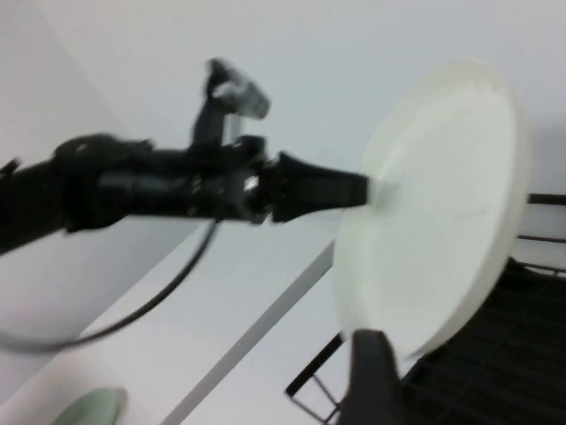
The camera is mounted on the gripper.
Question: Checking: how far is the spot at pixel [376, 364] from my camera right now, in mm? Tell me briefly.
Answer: It's 95 mm away.

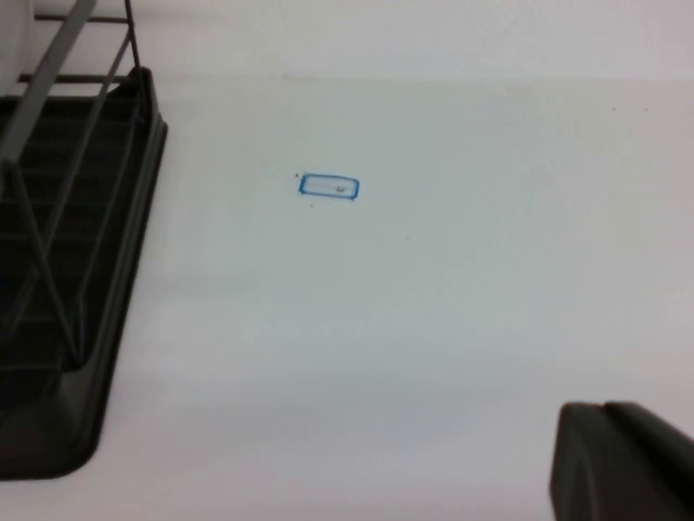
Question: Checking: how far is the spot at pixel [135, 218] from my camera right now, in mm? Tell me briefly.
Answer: It's 366 mm away.

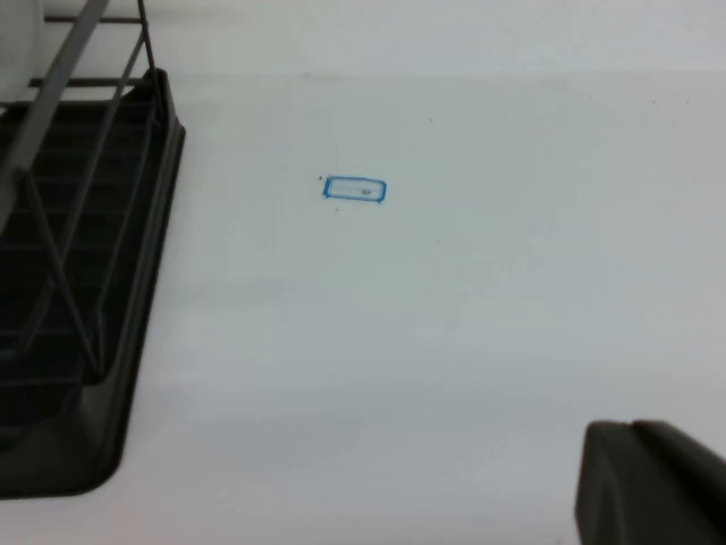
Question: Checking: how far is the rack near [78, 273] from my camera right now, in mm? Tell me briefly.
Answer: It's 326 mm away.

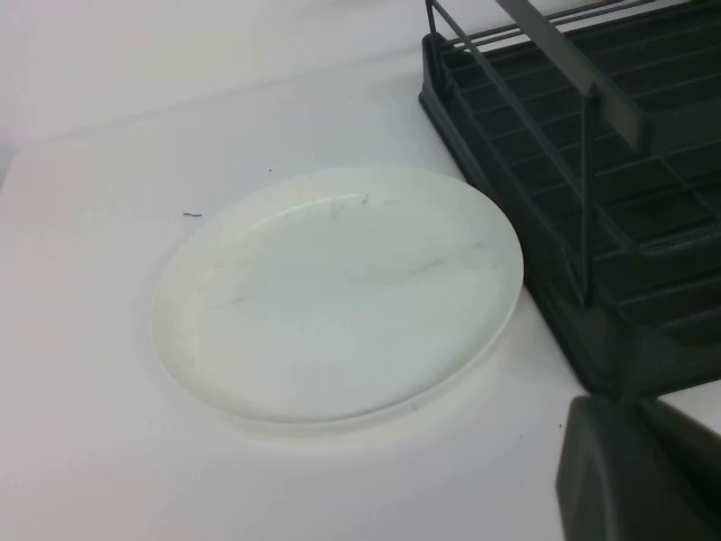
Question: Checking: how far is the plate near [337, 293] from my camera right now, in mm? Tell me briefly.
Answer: It's 364 mm away.

